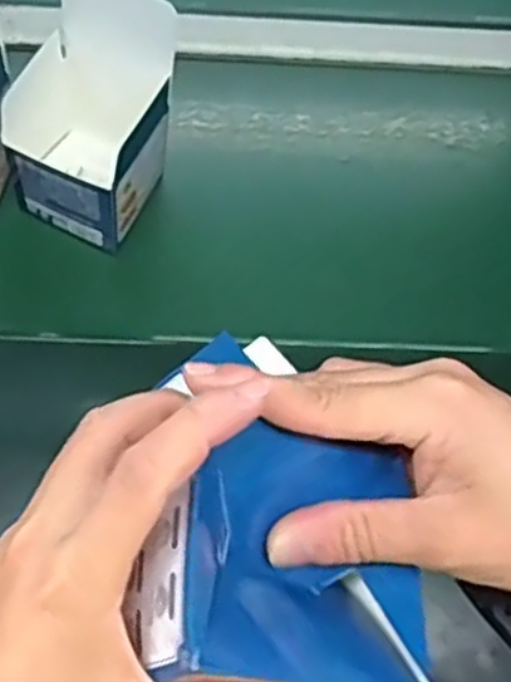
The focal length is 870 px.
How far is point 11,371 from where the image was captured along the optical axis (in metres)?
0.592

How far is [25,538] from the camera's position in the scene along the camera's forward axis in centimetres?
25.9

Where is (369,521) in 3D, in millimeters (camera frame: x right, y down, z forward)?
(35, 56, 285)

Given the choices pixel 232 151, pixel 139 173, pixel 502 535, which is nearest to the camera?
pixel 502 535

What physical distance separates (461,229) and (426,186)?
0.051 m

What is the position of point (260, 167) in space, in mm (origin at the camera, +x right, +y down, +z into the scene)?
(4, -136, 676)

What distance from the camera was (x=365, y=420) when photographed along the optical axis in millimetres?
279

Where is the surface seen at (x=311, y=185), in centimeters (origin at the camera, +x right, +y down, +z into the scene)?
(4.4, -12.3, 68.4)

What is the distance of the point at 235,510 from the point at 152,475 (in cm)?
4.9

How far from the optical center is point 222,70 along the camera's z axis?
68.4cm

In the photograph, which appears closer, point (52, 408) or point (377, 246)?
point (52, 408)

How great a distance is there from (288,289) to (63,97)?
227 mm

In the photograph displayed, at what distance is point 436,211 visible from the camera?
713 millimetres

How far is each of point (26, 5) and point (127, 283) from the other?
0.839 ft

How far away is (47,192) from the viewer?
1.910 ft

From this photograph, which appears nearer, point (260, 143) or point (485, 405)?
point (485, 405)

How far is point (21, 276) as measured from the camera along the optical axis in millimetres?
644

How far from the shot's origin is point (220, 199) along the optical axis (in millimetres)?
672

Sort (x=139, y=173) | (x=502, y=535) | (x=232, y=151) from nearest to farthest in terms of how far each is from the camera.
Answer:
(x=502, y=535) → (x=139, y=173) → (x=232, y=151)

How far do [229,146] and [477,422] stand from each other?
442 millimetres

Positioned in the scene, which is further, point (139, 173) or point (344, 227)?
point (344, 227)

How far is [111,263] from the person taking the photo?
66.3cm

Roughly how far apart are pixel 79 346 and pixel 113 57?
0.675 feet
